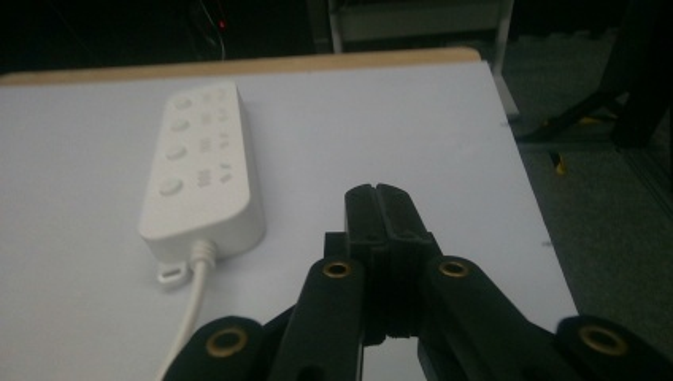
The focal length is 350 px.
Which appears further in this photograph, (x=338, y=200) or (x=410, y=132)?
(x=410, y=132)

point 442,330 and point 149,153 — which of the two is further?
point 149,153

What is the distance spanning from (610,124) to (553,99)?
11.88 inches

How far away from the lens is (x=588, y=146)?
4.408ft

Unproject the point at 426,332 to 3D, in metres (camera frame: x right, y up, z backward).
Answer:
(0.019, -0.030, -0.073)

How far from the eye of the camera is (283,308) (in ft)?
0.607

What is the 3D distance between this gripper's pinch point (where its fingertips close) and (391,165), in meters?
0.158

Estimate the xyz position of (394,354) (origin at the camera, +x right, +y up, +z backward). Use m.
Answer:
(0.027, -0.077, -0.161)

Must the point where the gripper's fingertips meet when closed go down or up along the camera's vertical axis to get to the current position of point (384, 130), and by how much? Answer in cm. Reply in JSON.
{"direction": "up", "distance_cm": 5.8}

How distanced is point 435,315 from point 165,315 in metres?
0.175

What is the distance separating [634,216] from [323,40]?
1.683 m

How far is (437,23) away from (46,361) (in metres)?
1.893

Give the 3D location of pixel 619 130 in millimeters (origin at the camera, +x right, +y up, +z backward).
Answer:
(1079, 225, -1301)

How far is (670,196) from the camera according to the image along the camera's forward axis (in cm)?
111.0

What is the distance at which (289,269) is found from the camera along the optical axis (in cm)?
20.4

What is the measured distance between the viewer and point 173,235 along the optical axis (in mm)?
194

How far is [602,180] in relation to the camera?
122.0 cm

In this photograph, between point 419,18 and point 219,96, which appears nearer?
point 219,96

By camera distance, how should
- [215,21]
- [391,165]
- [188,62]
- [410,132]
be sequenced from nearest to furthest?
[391,165]
[410,132]
[188,62]
[215,21]

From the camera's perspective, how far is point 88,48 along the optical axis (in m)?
1.266

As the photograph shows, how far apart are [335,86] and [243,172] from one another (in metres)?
0.194

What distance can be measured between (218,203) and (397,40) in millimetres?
2137

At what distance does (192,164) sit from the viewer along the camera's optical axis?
0.246 meters

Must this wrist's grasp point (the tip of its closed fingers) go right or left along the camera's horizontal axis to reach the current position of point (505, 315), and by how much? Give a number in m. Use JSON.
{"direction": "right", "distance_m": 0.019}

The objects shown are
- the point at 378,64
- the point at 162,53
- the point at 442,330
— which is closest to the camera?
the point at 442,330

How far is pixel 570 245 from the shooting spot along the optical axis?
3.429ft

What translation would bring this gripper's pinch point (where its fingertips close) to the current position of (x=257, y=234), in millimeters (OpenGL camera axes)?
(-58, -21, -107)
